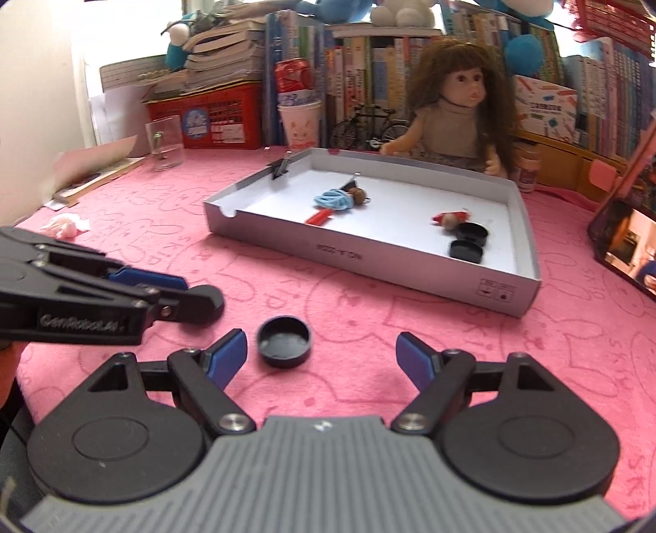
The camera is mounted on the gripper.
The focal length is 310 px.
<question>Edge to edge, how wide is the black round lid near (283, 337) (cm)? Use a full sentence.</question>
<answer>Width-wise, the black round lid near (283, 337) comes in at 3.2 cm.</answer>
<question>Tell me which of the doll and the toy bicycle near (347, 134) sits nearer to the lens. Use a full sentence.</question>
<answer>Between the doll and the toy bicycle near (347, 134), the lens is nearest to the doll.</answer>
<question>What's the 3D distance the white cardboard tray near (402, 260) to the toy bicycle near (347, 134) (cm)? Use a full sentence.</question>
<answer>In the real scene, the white cardboard tray near (402, 260) and the toy bicycle near (347, 134) are separated by 41.2 cm, point to point.</answer>
